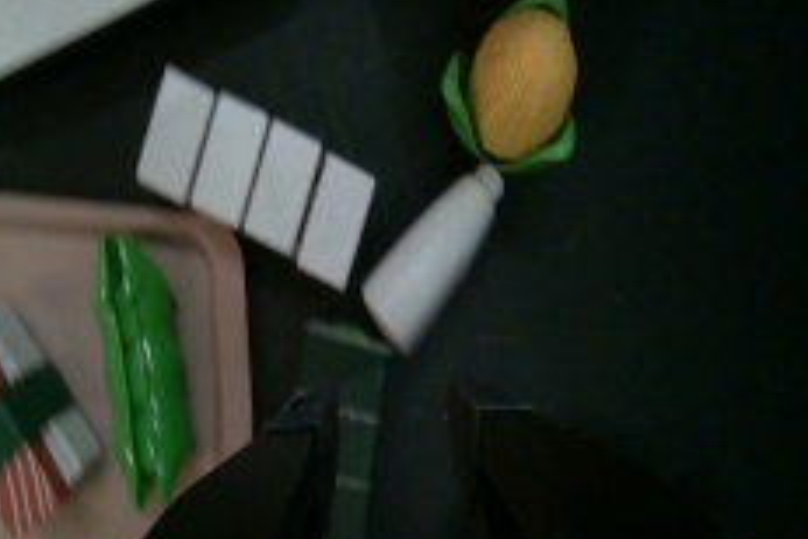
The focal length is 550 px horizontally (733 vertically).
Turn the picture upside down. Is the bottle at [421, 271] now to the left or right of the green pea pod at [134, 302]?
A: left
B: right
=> A: left
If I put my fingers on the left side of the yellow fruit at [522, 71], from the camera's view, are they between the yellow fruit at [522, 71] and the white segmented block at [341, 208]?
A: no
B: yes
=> B: yes
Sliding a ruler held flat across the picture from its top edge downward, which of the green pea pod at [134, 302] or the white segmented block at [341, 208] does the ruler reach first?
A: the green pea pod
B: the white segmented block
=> B: the white segmented block
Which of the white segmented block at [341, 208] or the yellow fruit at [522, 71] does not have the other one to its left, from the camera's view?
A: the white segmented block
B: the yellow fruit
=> A: the white segmented block
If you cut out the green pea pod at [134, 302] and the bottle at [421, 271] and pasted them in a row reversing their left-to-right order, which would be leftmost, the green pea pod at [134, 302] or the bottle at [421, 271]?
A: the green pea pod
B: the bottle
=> B: the bottle
